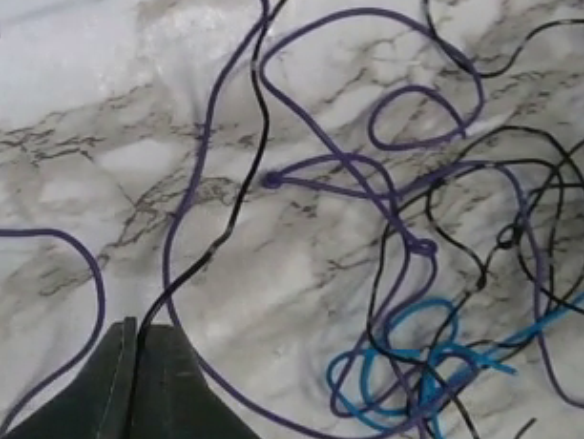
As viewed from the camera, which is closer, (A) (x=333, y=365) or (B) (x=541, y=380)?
(A) (x=333, y=365)

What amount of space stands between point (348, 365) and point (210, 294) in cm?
5.1

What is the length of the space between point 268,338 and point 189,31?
9.2 cm

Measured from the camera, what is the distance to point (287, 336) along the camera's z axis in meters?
0.228

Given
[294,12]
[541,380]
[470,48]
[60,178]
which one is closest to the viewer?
[60,178]

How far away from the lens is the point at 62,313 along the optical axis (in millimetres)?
197

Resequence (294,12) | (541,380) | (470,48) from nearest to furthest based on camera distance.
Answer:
(294,12)
(470,48)
(541,380)

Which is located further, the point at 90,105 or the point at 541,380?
the point at 541,380

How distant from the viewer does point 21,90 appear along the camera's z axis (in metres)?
0.189

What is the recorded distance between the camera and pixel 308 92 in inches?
8.88

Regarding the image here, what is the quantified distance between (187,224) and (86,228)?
0.029 meters

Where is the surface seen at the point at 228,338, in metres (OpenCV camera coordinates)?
(-0.019, 0.035, 0.219)

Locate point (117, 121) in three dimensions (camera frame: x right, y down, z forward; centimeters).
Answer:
(-4.8, -2.7, 20.1)

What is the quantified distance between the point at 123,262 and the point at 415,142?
0.328 feet

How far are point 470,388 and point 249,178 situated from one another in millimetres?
108

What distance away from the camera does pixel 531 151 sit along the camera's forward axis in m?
0.263

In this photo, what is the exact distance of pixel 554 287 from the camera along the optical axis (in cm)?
27.3

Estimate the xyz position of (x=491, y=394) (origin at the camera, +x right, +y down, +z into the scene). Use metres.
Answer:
(0.067, 0.060, 0.264)

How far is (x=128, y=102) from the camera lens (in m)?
0.202

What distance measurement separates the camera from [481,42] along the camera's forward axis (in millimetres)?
252

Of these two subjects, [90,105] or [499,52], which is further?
[499,52]

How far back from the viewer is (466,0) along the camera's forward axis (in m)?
0.248

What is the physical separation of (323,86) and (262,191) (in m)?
0.037
